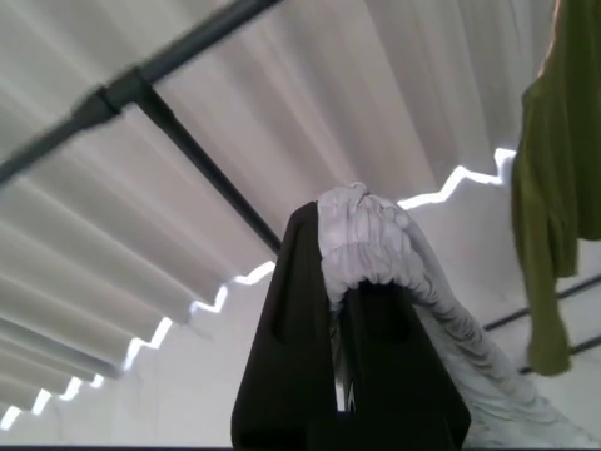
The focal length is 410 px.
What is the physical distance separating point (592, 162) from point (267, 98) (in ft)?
2.688

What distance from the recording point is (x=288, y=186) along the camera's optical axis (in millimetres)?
1427

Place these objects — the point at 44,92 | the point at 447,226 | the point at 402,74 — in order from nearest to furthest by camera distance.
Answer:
the point at 44,92 < the point at 402,74 < the point at 447,226

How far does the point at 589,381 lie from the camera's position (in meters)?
1.049

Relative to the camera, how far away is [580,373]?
106.2 centimetres

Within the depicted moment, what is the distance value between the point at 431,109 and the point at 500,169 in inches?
15.65

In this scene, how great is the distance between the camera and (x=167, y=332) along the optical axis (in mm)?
1770

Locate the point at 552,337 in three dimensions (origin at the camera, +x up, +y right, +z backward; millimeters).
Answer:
(-196, 440, -718)

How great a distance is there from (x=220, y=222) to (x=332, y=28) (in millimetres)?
726

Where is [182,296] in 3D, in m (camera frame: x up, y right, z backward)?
(-0.287, -0.480, -1.638)

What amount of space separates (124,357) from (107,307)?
37.4 centimetres

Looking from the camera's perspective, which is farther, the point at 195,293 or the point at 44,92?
the point at 195,293

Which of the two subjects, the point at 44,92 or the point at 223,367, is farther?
the point at 223,367

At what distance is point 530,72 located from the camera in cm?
128.9

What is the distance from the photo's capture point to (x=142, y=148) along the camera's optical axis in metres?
1.167

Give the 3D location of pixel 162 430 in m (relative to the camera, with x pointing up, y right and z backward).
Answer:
(-0.781, -0.527, -1.525)

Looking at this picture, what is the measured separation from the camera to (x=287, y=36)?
1061mm

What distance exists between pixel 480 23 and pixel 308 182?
0.692 m

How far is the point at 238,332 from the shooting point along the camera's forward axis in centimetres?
164.2

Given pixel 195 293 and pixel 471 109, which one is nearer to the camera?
pixel 471 109

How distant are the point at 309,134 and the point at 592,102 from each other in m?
0.846

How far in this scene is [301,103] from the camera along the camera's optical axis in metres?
1.207

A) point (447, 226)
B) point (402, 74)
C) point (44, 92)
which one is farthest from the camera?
point (447, 226)
